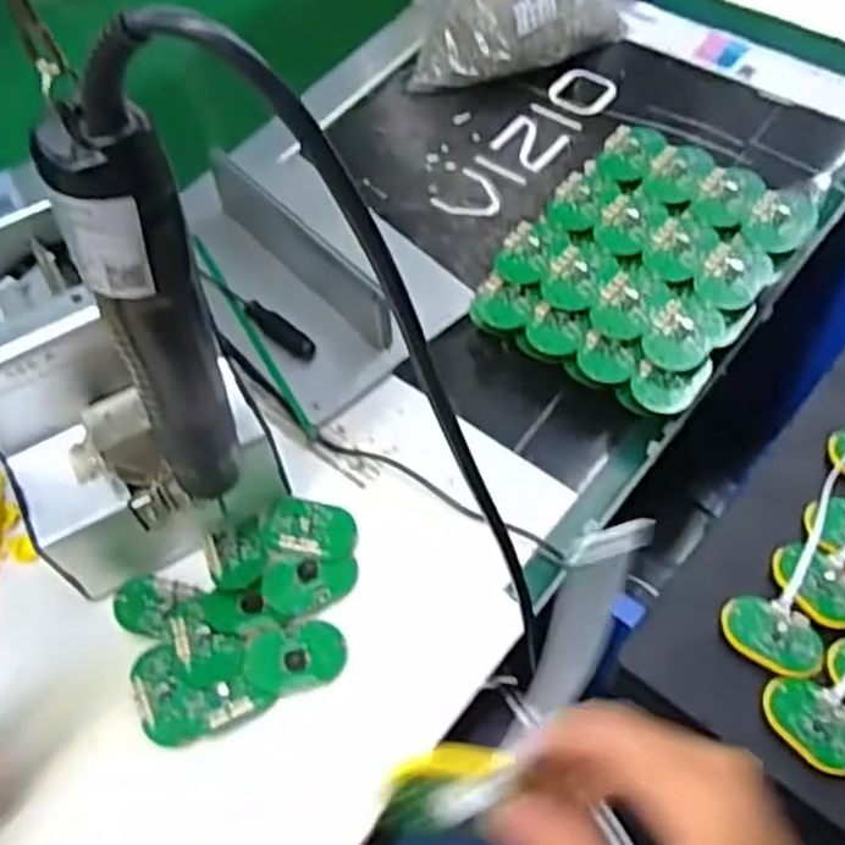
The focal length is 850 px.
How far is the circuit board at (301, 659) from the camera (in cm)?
44.0
